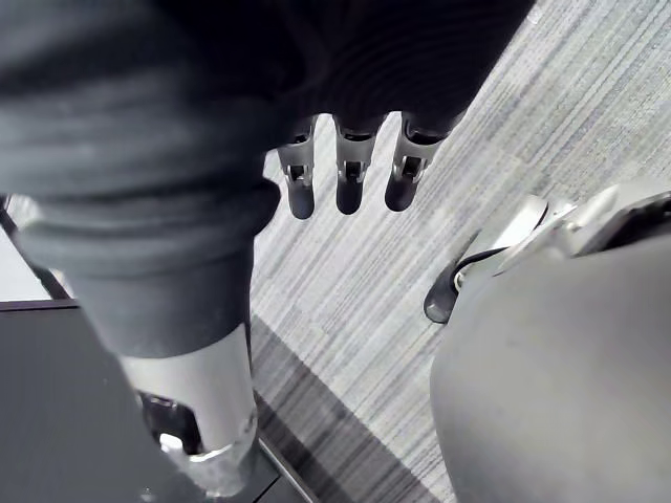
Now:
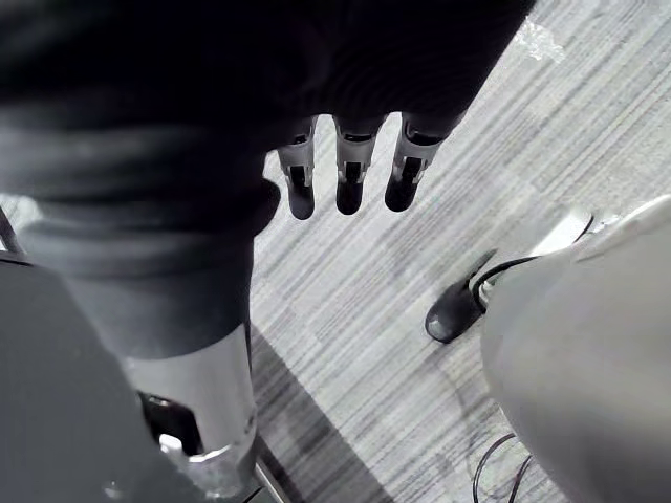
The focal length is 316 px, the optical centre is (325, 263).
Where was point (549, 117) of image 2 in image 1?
[529, 84]
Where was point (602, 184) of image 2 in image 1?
[589, 148]
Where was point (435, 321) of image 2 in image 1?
[433, 304]
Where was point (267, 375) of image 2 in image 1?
[284, 369]
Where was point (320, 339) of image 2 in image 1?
[327, 331]
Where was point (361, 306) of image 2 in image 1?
[361, 297]
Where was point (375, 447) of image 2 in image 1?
[389, 426]
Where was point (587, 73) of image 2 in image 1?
[566, 30]
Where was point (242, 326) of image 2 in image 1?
on the gripper
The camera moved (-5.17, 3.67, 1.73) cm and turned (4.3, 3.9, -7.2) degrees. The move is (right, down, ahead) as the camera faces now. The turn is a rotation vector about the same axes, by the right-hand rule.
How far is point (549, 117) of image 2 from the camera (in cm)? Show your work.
Match in image 1: (529, 84)
Lens distortion: small
Without the rotation = (529, 84) rotated by (-4.3, -3.9, 7.2) degrees = (511, 144)
Disparity in x = 511 - 549 = -38 px
Pixels from centre = 511 - 325 = 186 px
Depth = (focal length × move right - pixels from centre × move ahead) / disparity = (316 × (-5.17) - 186 × 1.73) / (-38) = (-1633.72 - 321.78) / (-38) = -1955.5 / (-38) = 51.5 cm
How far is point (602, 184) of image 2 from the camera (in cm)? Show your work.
Match in image 1: (589, 148)
Lens distortion: small
Without the rotation = (589, 148) rotated by (-4.3, -3.9, 7.2) degrees = (560, 209)
Disparity in x = 560 - 602 = -42 px
Pixels from centre = 560 - 325 = 235 px
Depth = (focal length × move right - pixels from centre × move ahead) / disparity = (316 × (-5.17) - 235 × 1.73) / (-42) = (-1633.72 - 406.55) / (-42) = -2040.27 / (-42) = 48.6 cm
